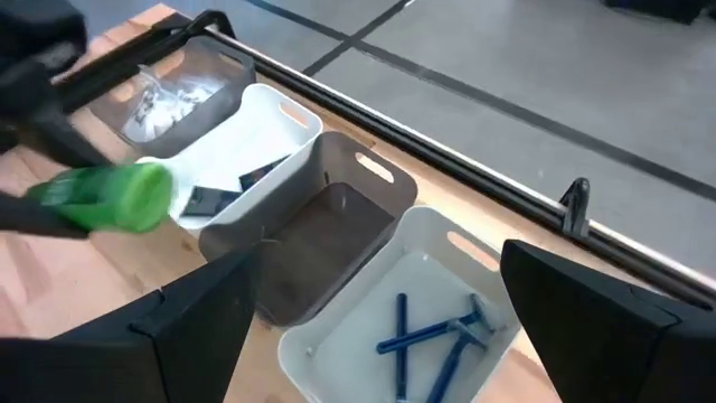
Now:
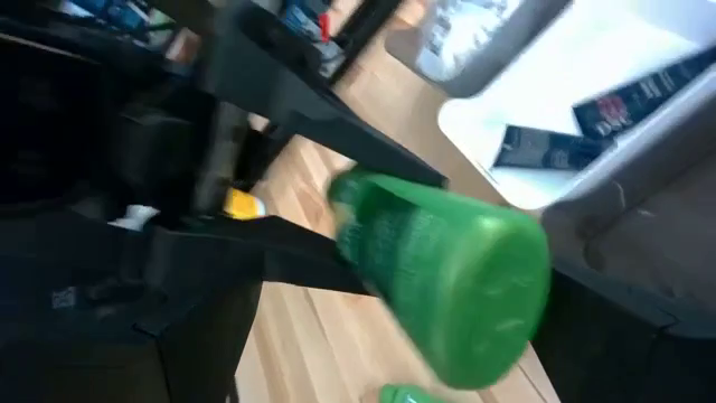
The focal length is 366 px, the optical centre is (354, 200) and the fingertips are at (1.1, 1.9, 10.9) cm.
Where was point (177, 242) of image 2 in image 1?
out of view
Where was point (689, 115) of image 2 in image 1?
[288, 177]
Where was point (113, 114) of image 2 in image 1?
out of view
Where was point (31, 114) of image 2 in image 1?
out of view
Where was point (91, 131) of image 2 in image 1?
out of view
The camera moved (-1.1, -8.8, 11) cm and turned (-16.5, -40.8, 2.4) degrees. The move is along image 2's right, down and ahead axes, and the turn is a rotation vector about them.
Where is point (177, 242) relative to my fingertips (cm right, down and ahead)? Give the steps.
In image 1: out of view, so can't triangulate
Depth by eye ≈ 11.7 cm
Right of the camera = (x - centre x) * depth / focal length = (177 - 354) * 11.7 / 366 = -5.7 cm
Down from the camera = (y - centre y) * depth / focal length = (242 - 200) * 11.7 / 366 = 1.3 cm
From the fingertips = (right, down, depth) - fingertips = (-5.7, 1.3, 11.7) - (1.1, 1.9, 10.9) = (-6.8, -0.6, 0.8) cm
Would the fingertips close on that exact spot? no
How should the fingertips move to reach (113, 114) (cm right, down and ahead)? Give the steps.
In image 1: out of view, so can't triangulate
Depth by eye ≈ 11.6 cm
Right of the camera = (x - centre x) * depth / focal length = (113 - 354) * 11.6 / 366 = -7.6 cm
Down from the camera = (y - centre y) * depth / focal length = (114 - 200) * 11.6 / 366 = -2.7 cm
From the fingertips = (right, down, depth) - fingertips = (-7.6, -2.7, 11.6) - (1.1, 1.9, 10.9) = (-8.7, -4.6, 0.7) cm
Would the fingertips close on that exact spot? no
